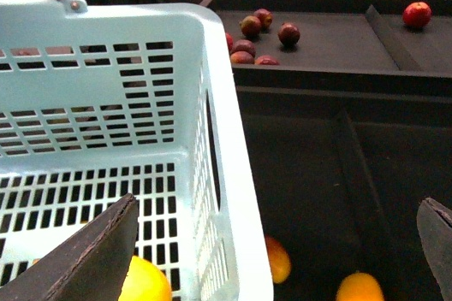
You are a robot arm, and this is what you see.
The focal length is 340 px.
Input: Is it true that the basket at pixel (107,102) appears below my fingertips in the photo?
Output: No.
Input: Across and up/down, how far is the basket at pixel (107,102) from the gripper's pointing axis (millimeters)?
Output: Left 156 millimeters / down 79 millimeters.
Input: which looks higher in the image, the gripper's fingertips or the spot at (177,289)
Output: The gripper's fingertips.
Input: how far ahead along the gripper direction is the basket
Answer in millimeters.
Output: Roughly 244 millimeters.
